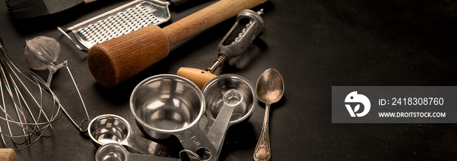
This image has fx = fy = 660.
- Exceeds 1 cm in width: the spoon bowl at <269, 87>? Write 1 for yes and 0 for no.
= 1
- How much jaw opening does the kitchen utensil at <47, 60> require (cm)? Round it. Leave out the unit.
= 4
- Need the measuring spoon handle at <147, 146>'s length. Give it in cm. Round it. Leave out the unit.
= 6
